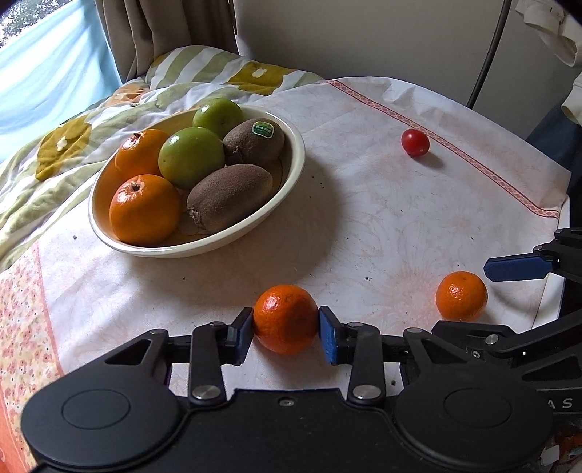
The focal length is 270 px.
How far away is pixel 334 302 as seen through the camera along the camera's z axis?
176mm

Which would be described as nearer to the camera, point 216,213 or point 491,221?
point 216,213

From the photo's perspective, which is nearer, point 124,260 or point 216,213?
point 216,213

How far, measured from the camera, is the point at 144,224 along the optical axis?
170mm

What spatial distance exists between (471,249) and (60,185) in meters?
0.846

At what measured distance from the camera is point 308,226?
0.211m

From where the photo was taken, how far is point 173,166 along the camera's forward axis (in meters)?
0.189

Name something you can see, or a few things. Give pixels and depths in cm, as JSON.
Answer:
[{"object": "bowl", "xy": [291, 159], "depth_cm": 21.5}, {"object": "sticker", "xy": [263, 130], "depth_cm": 20.8}]

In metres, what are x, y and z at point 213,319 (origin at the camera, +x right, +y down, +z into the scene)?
(-0.048, 0.044, 0.171)

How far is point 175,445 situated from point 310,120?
1.086 ft

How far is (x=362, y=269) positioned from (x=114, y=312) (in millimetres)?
189

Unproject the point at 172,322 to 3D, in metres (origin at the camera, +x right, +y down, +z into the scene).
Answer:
(-0.078, 0.048, 0.170)

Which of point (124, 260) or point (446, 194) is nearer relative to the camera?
point (124, 260)

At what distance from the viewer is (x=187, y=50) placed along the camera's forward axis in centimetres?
79.7

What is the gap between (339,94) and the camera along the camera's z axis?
0.340m

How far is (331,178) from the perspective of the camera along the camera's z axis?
9.48 inches

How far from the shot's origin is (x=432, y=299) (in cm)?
17.3

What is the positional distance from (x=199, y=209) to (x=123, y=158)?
10.5cm
